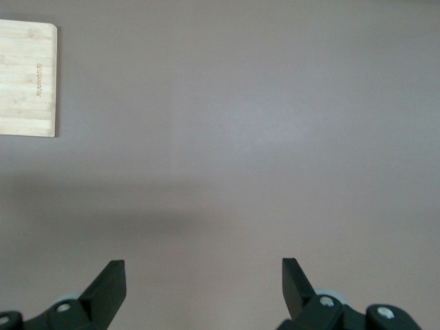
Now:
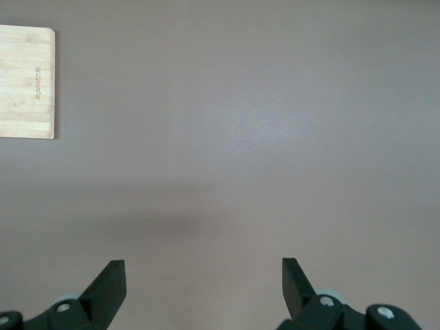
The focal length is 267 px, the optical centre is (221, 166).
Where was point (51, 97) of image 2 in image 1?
[52, 95]
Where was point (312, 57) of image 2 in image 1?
[319, 57]
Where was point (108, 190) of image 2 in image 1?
[110, 190]
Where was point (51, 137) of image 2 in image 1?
[52, 135]
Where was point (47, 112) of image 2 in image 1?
[48, 109]
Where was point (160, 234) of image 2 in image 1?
[162, 236]
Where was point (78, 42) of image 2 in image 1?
[80, 38]
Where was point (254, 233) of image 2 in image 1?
[258, 236]
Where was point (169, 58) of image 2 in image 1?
[173, 56]
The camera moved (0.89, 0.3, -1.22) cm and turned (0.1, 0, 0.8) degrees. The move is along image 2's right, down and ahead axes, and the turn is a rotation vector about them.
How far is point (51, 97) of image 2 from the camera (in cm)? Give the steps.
In image 1: (52, 95)
Lens distortion: small
Corrected for the turn = (52, 95) rotated by (-0.1, 0, -0.8) degrees = (51, 98)
Disparity in y = 98 - 97 = 1 px, too small to triangulate
Depth: about 58.3 cm
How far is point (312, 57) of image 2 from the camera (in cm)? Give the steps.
In image 1: (319, 57)
Lens distortion: small
Corrected for the turn = (319, 57) rotated by (-0.1, 0, -0.8) degrees = (317, 56)
Disparity in x = 317 - 312 = 5 px, too small to triangulate
Depth: about 60.3 cm
